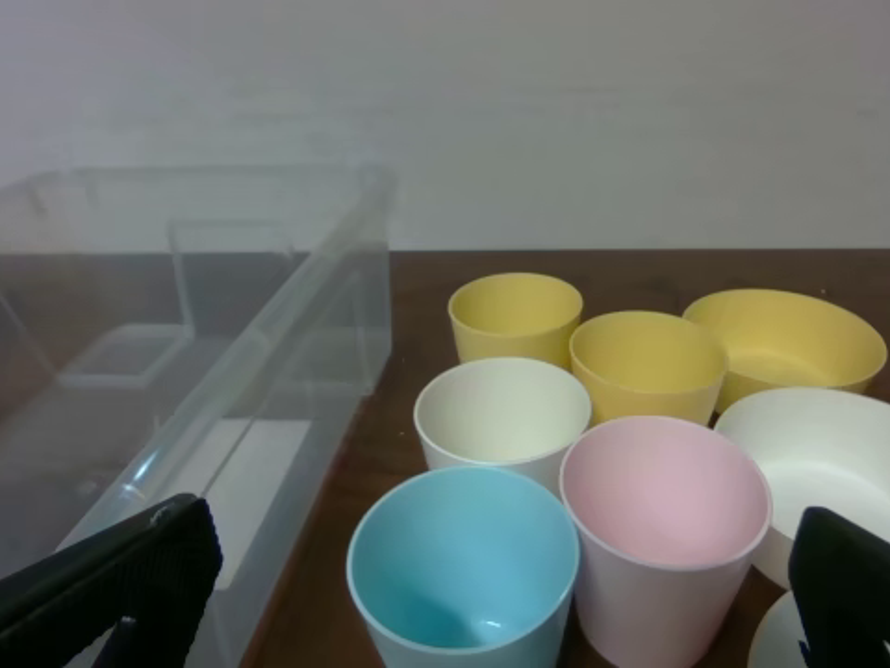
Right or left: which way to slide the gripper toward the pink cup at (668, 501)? right
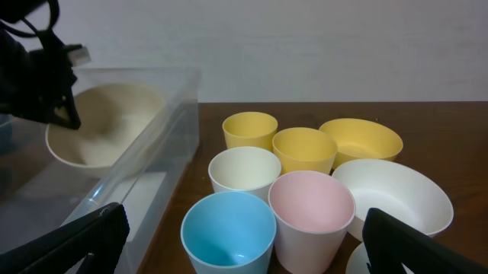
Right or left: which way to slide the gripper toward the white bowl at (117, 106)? left
